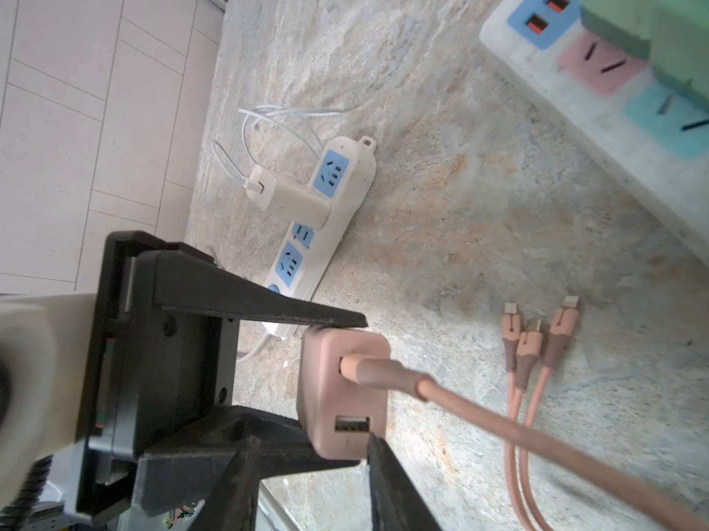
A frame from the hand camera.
Prompt: From the camera's perspective, is 'to the right of the short power strip at [308, 275]' a wrong description of where the long power strip at [594, 114] is?
Response: No.

Prompt: Suppose two copies of the long power strip at [594, 114] slid sideways at the same speed in opposite directions. Which way, right or left, is the one that exits the photo first going?
Response: Right.

Prompt: In pixel coordinates with the origin at the top-left and y increasing downward, which has the larger y value: the short power strip at [308, 275] or the long power strip at [594, 114]?
Response: The short power strip.

